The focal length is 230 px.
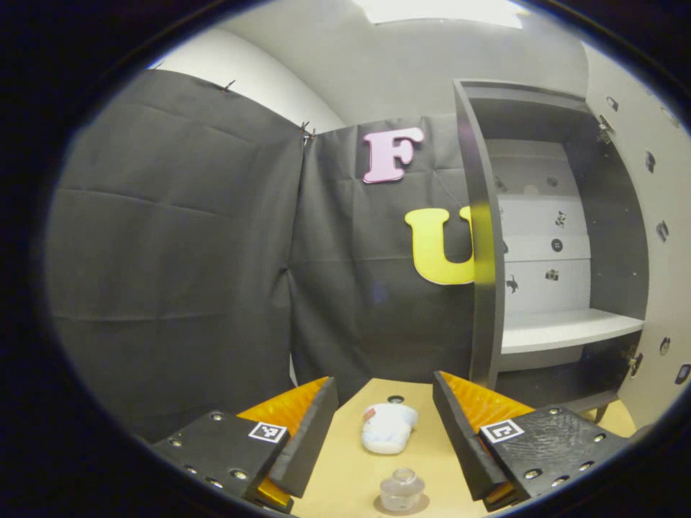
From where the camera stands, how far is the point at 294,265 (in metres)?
1.05

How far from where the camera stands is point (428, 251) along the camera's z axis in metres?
0.79

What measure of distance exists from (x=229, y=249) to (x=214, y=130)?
1.918 feet

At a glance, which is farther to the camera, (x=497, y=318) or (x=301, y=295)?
(x=301, y=295)

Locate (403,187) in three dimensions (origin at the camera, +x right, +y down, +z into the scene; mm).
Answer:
(232, -340, 891)

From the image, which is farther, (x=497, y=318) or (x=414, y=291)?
(x=414, y=291)

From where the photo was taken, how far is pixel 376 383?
0.80 m

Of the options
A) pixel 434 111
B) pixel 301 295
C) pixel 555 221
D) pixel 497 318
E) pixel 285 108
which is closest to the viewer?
pixel 497 318

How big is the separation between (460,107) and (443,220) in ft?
1.58

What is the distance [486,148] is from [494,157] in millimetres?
46

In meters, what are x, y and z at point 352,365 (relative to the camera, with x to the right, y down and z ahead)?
(0.013, 0.515, 0.884)

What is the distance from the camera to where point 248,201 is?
89.1cm

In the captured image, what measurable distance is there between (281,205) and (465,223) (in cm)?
81.7

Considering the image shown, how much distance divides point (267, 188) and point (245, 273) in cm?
44.4

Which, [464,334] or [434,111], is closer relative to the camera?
[464,334]

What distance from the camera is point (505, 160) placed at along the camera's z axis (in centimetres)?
55.1

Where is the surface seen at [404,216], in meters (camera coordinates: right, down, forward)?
(0.226, -0.188, 0.864)

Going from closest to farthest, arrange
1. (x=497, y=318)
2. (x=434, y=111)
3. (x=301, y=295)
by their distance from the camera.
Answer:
(x=497, y=318)
(x=301, y=295)
(x=434, y=111)

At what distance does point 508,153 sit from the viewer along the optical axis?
1.790ft

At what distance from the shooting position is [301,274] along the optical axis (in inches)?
39.41

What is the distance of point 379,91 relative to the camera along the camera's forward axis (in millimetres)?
1816

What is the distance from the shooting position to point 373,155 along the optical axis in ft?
3.23

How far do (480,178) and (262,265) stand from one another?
2.795 feet
